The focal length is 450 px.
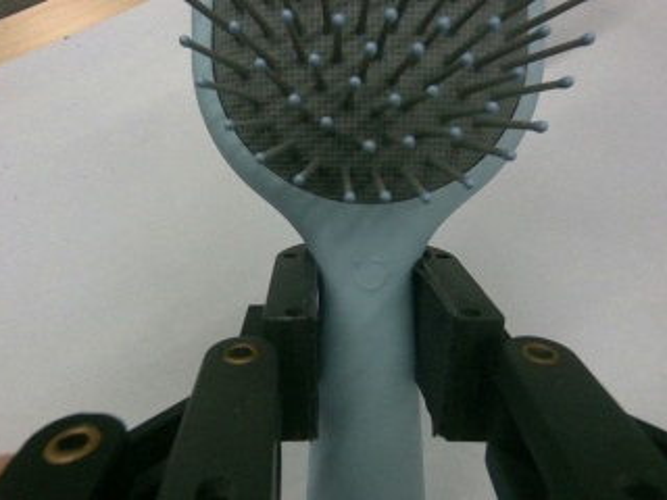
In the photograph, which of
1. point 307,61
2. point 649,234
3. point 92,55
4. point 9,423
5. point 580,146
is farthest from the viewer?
point 92,55

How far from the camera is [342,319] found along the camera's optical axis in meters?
0.090

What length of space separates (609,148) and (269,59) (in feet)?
0.671

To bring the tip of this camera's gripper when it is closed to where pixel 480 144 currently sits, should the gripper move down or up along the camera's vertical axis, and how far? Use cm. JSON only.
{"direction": "up", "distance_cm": 2.5}

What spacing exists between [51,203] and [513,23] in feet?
0.724

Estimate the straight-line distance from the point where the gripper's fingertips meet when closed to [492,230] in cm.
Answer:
10.9

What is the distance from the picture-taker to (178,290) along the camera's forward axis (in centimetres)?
19.1

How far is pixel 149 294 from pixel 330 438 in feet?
0.426

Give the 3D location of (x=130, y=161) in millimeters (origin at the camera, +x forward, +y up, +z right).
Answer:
(230, 46, -105)

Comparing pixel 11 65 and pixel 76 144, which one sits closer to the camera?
pixel 76 144

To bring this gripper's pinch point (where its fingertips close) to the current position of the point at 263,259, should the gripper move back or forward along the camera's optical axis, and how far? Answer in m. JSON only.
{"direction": "forward", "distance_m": 0.085}

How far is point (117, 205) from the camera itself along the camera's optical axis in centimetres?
21.6

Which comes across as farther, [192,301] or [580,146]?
[580,146]

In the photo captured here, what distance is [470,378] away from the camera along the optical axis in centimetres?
7.6

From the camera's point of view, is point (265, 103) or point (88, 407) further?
point (88, 407)

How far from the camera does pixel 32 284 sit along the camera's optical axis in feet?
0.639

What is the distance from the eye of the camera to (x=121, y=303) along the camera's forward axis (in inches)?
7.44

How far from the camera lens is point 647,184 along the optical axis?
0.691 ft

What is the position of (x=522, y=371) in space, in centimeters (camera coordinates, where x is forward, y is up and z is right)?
(6.5, -1.8, 2.7)

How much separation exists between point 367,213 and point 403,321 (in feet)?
0.076

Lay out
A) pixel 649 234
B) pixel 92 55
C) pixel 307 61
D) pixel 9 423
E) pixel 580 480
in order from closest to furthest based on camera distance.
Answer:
pixel 580 480 < pixel 307 61 < pixel 9 423 < pixel 649 234 < pixel 92 55

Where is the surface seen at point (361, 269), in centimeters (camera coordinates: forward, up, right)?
(8.9, -0.4, 0.5)

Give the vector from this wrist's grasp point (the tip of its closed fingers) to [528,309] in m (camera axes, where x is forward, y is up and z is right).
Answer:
(0.069, -0.017, 0.070)

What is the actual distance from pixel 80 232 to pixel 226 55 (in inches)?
6.38

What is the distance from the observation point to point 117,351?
0.585 ft

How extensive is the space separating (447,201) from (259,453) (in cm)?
5.6

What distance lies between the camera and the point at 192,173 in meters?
0.224
